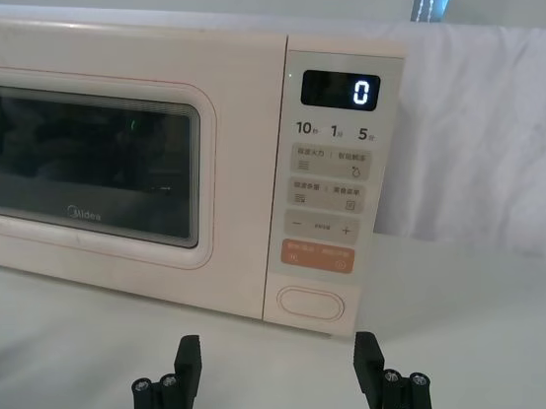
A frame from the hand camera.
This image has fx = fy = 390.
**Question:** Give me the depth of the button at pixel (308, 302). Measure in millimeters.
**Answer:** 334 millimeters

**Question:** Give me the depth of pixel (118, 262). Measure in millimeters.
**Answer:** 361 millimeters

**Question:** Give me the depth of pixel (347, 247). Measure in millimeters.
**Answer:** 311 millimeters

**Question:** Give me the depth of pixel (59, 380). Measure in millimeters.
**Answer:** 281 millimeters

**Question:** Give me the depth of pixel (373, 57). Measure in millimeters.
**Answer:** 262 millimeters

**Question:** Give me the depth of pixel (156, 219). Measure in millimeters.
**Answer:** 344 millimeters

